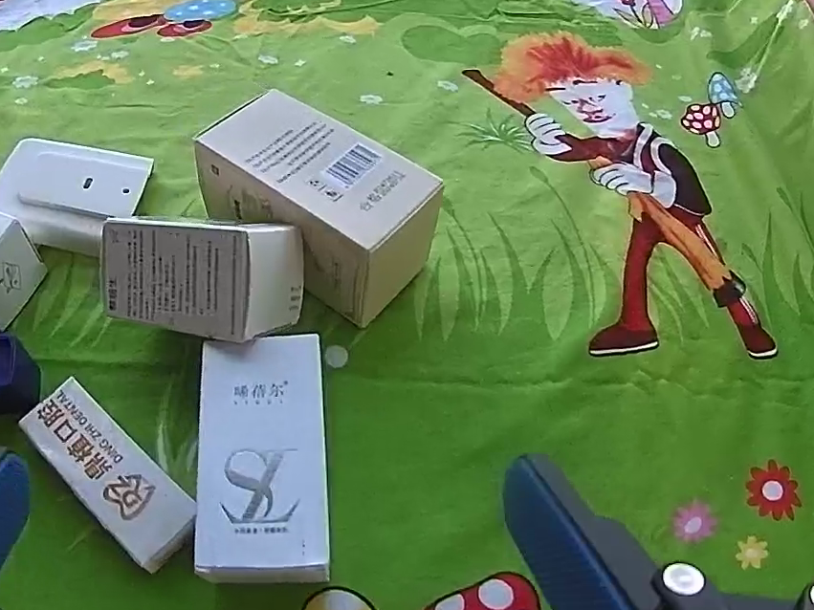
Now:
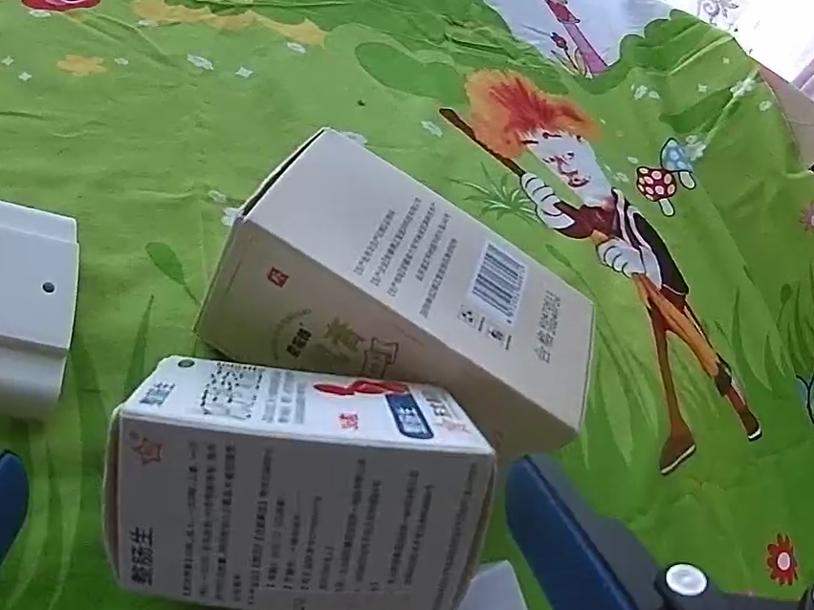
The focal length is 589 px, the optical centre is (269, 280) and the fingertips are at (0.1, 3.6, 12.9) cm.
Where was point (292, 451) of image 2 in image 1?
[162, 230]
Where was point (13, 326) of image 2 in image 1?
[104, 209]
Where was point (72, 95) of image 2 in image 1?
[176, 90]
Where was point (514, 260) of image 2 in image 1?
[374, 153]
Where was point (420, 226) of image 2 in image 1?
[307, 137]
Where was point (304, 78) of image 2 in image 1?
[343, 60]
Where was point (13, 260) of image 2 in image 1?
[108, 178]
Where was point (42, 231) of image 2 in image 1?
[128, 164]
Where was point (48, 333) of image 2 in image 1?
[119, 211]
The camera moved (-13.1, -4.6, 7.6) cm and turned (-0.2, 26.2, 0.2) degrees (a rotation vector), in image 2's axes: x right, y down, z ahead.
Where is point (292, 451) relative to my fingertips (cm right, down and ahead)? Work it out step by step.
Match in image 1: (162, 230)
Lens distortion: small
Corrected for the turn = (162, 230) rotated by (0.2, -26.2, -0.2) degrees = (-167, 217)
Disparity in x = -167 - 292 = -459 px
Pixels from centre = -167 - 269 = -436 px
Depth = (focal length * move right - pixels from centre * move ahead) / disparity = (589 * (-13.1) - (-436) * 7.6) / (-459) = (-7715.9 - (-3313.6)) / (-459) = -4402.3 / (-459) = 9.6 cm
Right of the camera = (x - centre x) * depth / focal length = (292 - 269) * 9.6 / 589 = 0.4 cm
Down from the camera = (y - centre y) * depth / focal length = (451 - 280) * 9.6 / 589 = 2.8 cm
From the fingertips = (right, down, depth) - fingertips = (0.4, 2.8, 9.6) - (0.1, 3.6, 12.9) = (0.3, -0.8, -3.3) cm
Between the fingers? maybe
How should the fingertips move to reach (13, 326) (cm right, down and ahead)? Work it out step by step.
Match in image 1: (104, 209)
Lens distortion: noticeable, but triangulation still works here
Corrected for the turn = (104, 209) rotated by (0.2, -26.2, -0.2) degrees = (-259, 187)
Disparity in x = -259 - 13 = -272 px
Pixels from centre = -259 - 269 = -528 px
Depth = (focal length * move right - pixels from centre * move ahead) / disparity = (589 * (-13.1) - (-528) * 7.6) / (-272) = (-7715.9 - (-4012.8)) / (-272) = -3703.1 / (-272) = 13.6 cm
Right of the camera ~ -6.3 cm
Down from the camera ~ 1.1 cm
From the fingertips = (right, down, depth) - fingertips = (-6.3, 1.1, 13.6) - (0.1, 3.6, 12.9) = (-6.4, -2.5, 0.7) cm
Between the fingers? no
